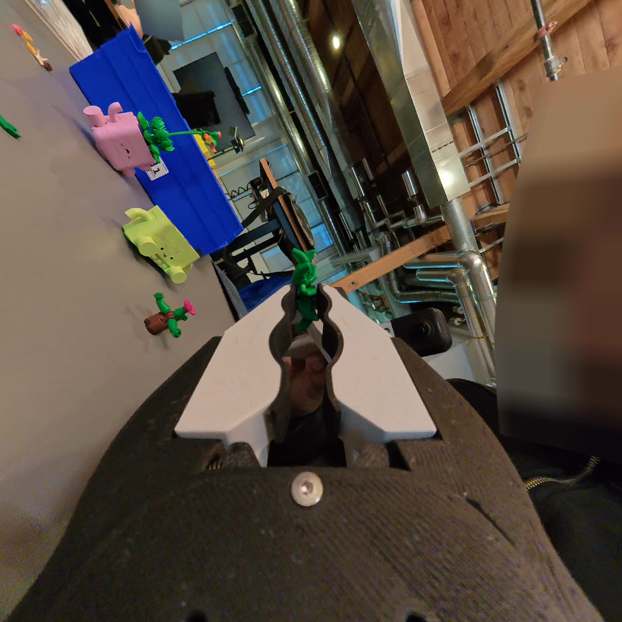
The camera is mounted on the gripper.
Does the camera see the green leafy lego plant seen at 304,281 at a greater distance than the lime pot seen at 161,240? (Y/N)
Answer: N
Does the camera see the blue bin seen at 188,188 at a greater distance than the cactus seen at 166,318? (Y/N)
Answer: Y
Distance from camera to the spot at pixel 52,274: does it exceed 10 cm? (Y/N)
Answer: Y
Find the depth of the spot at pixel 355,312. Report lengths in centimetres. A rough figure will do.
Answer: 11 cm
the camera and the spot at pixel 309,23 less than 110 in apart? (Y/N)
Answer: N
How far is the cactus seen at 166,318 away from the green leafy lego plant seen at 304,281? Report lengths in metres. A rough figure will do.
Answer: 0.15 m
